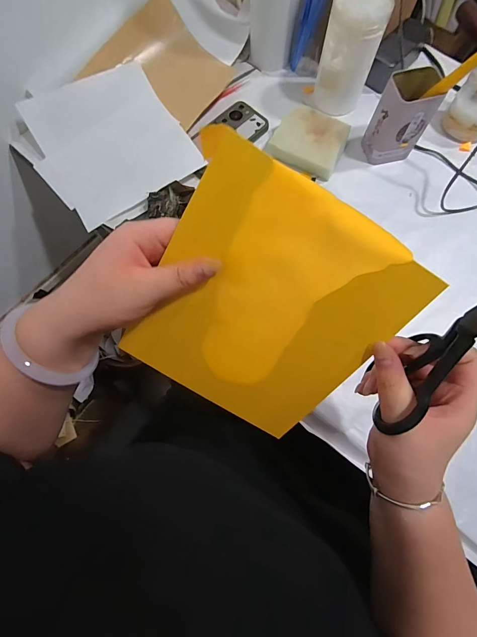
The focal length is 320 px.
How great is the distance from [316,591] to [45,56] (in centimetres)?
87.1

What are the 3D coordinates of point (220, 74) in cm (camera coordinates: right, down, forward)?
(-3.4, -44.8, 58.4)

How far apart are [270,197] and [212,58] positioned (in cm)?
53.4

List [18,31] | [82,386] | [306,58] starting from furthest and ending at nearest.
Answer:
1. [82,386]
2. [306,58]
3. [18,31]

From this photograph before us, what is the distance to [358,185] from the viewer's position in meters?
0.523

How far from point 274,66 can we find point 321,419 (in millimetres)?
644

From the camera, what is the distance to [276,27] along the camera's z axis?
54.9 cm

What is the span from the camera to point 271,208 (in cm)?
22.0

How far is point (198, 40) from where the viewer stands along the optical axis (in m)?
0.579

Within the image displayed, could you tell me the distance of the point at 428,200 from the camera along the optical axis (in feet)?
1.703

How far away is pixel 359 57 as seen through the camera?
493 millimetres

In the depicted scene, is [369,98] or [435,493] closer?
[435,493]

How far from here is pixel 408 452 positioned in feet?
0.817

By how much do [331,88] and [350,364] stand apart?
0.507 metres

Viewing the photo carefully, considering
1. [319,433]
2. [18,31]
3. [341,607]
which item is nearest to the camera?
[341,607]

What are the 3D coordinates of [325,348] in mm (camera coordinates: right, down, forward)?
(73, 25, 265)

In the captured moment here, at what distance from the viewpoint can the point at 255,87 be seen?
0.585 meters

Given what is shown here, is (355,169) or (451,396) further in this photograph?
(355,169)

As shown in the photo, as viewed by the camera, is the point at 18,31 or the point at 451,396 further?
the point at 18,31

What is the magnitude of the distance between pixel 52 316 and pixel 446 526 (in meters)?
0.370

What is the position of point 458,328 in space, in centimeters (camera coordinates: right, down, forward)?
(15.8, 0.7, 22.8)

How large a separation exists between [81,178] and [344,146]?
1.552 feet

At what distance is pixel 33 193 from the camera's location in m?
0.657
